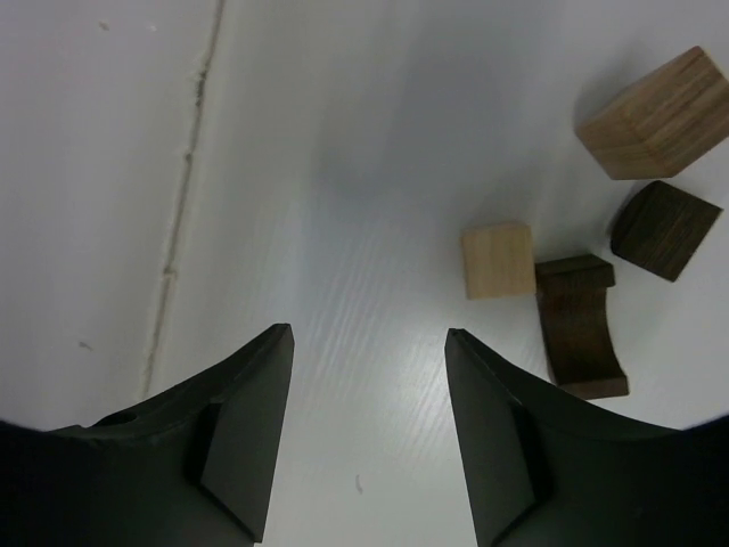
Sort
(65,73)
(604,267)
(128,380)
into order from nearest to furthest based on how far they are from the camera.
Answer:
(604,267) < (65,73) < (128,380)

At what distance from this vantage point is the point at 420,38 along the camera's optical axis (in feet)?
0.677

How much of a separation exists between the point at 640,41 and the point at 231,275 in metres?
0.225

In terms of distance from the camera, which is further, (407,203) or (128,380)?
(128,380)

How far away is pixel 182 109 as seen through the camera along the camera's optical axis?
23.1cm

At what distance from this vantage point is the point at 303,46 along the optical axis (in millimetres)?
216

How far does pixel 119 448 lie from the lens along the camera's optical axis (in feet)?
0.167

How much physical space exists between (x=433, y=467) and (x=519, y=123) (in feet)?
0.606

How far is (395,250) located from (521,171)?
71mm

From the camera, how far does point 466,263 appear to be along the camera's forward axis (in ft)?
0.641

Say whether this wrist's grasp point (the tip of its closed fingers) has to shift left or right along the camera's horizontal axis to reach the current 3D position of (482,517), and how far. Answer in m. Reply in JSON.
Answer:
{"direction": "right", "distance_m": 0.028}

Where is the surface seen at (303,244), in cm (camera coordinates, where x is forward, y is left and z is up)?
(23.6, 3.6, 1.8)

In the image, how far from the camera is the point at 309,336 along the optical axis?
246 millimetres

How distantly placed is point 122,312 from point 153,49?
0.146m

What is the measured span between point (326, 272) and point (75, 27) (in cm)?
18.4

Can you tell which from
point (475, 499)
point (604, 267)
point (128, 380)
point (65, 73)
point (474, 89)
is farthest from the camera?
point (128, 380)

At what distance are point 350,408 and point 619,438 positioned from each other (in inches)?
7.82

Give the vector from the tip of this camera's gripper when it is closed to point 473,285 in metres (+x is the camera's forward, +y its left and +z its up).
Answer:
(0.047, -0.047, 0.019)

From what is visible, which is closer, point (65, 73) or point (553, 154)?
point (553, 154)

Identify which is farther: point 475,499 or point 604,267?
point 604,267

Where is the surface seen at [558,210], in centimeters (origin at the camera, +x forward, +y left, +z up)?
(21.0, -8.8, 3.2)

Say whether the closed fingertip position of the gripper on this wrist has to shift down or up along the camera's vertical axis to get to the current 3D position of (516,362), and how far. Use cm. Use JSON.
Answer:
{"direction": "down", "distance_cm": 2.1}

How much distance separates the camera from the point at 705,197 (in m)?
0.198

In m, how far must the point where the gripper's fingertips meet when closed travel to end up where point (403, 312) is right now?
0.087

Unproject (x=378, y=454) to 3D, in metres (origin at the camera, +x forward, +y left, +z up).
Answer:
(0.252, -0.003, -0.099)

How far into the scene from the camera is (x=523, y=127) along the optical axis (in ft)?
0.676

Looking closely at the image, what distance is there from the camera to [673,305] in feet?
0.687
